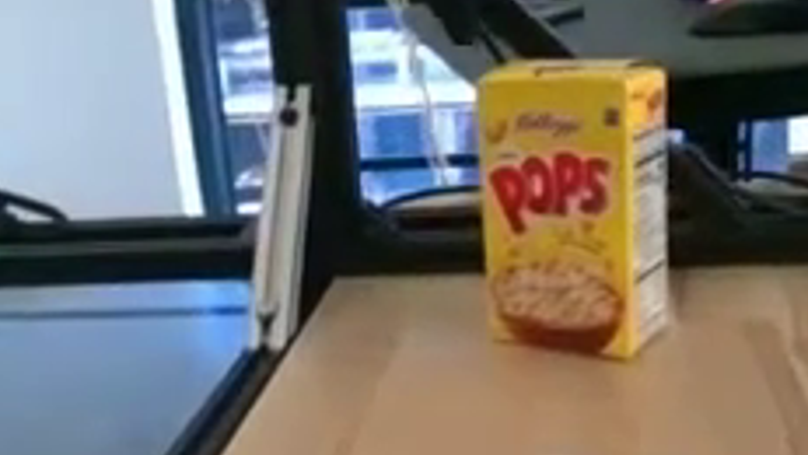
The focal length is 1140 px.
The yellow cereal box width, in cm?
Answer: 8.1 cm
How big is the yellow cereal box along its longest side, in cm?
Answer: 12.7 cm
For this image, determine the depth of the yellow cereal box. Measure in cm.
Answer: 48.2 cm
